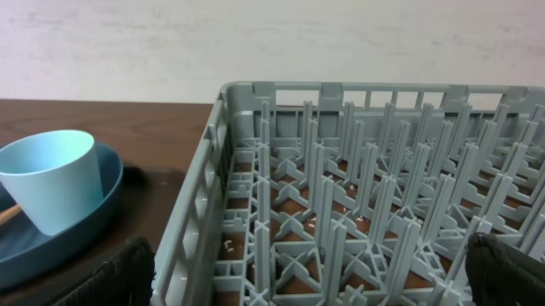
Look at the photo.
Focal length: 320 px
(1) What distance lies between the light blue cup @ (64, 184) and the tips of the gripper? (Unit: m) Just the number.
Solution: 0.270
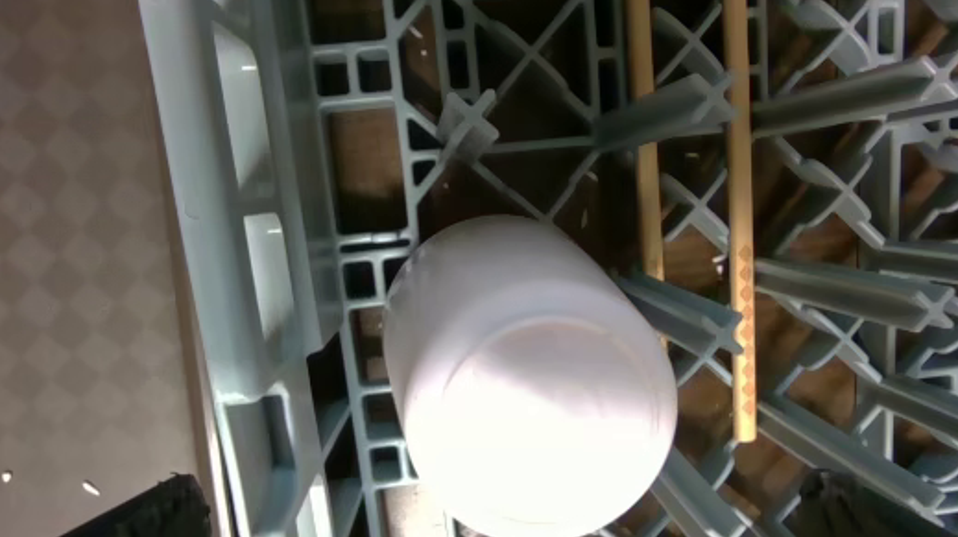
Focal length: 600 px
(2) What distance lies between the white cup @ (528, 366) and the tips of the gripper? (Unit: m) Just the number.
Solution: 0.033
